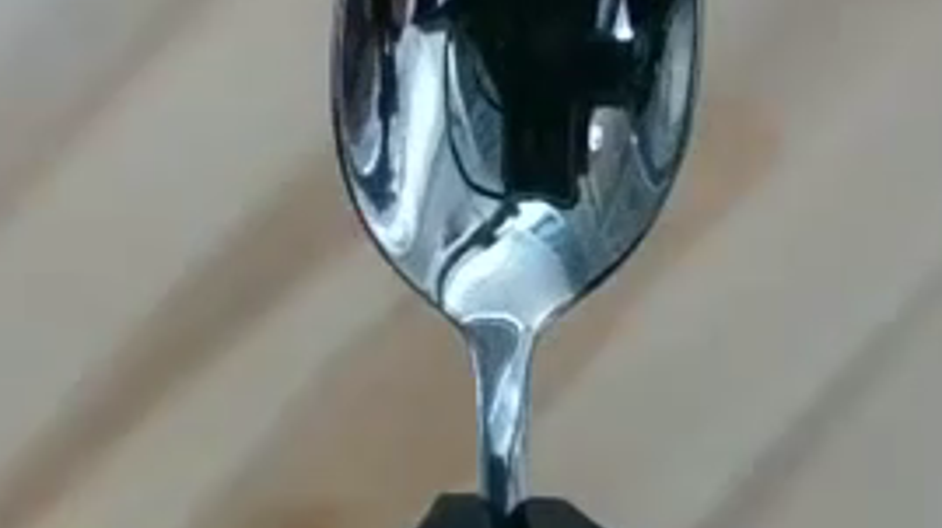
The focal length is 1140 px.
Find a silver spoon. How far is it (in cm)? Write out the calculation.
Pixel: (513, 96)
Opposite edges: (333, 102), (693, 118)
Size in the image = √((693 − 333)² + (118 − 102)²) = 360 px
True size ≈ 3.6 cm
Depth = focal length × true size ÷ size in the image = 1140 × 3.6 ÷ 360 = 11.4 cm
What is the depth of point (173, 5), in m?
0.296
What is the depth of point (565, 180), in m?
0.110
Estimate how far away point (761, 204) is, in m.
0.271
